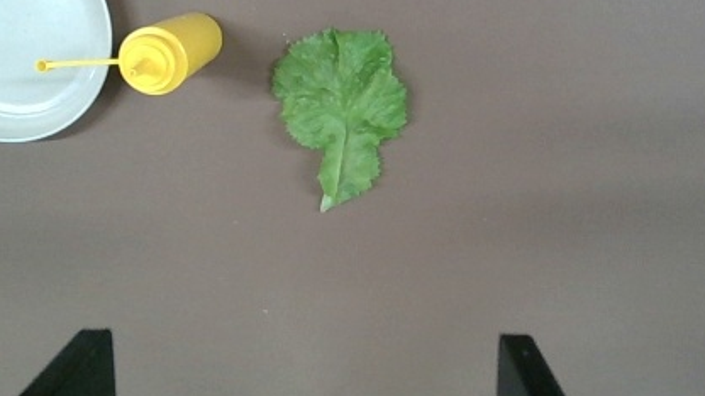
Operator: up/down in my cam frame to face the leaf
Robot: Up
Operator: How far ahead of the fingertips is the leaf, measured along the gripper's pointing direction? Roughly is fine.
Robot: Approximately 42cm
